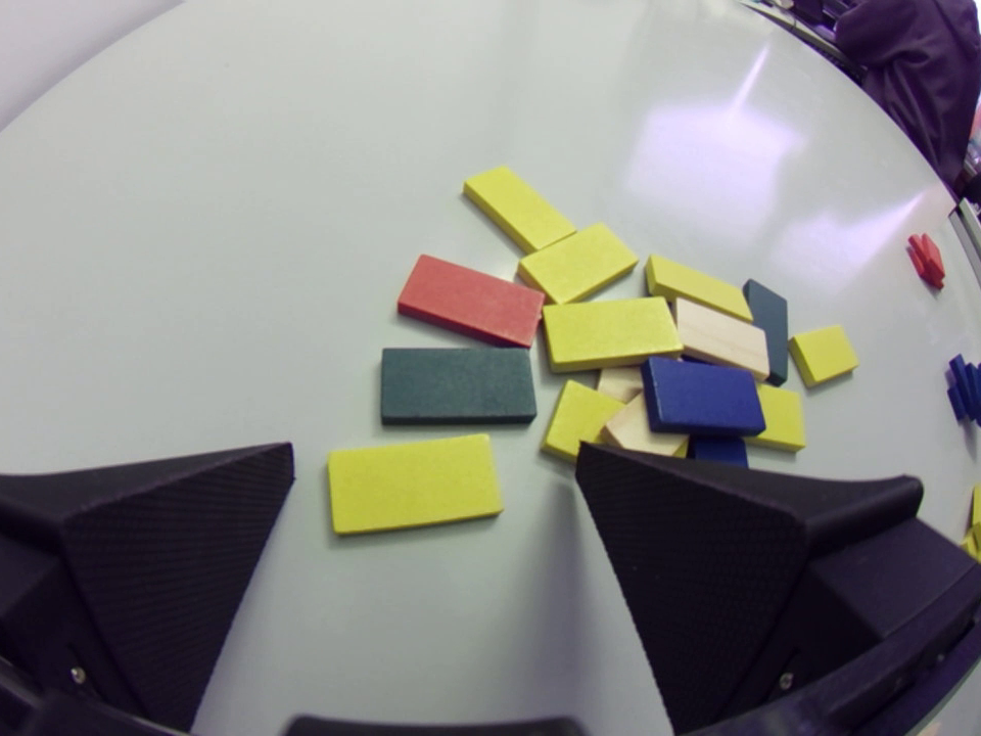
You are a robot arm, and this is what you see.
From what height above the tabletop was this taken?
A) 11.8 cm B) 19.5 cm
A
